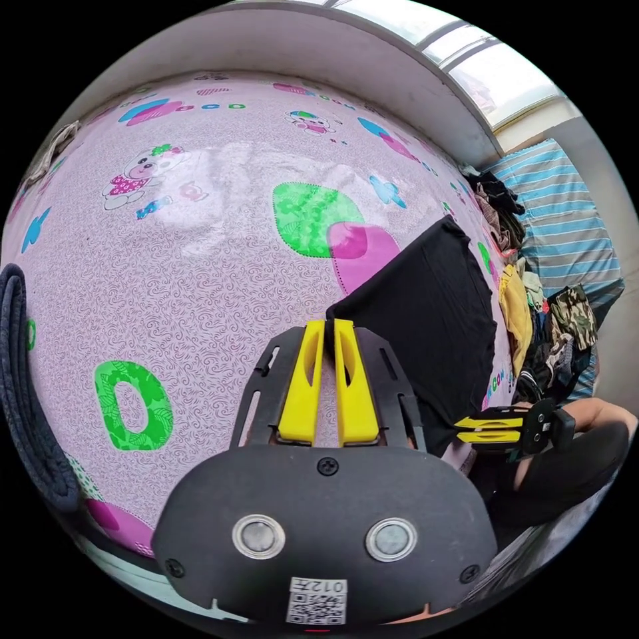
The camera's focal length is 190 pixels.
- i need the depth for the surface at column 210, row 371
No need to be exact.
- 129mm.
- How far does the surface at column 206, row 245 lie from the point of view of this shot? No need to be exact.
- 143mm.
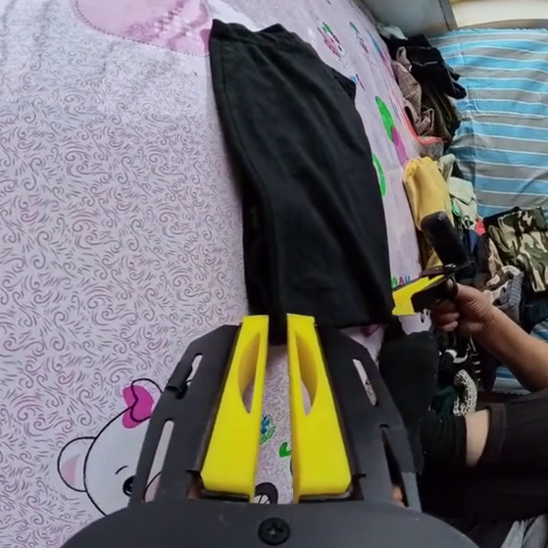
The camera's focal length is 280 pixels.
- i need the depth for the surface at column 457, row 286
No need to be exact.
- 332mm.
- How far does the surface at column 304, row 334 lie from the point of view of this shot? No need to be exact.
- 109mm.
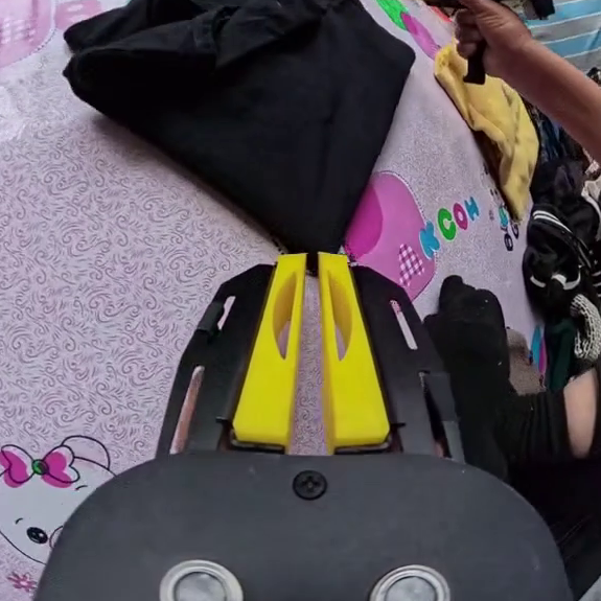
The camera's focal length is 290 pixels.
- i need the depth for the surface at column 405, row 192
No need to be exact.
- 264mm.
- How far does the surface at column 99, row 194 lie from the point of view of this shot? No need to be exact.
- 127mm.
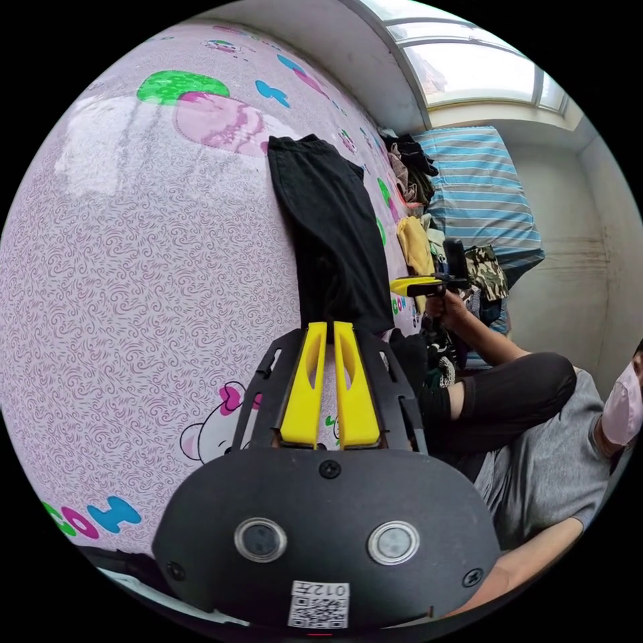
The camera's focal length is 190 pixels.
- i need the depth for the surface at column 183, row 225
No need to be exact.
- 100mm.
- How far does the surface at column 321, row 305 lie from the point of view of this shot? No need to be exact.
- 204mm.
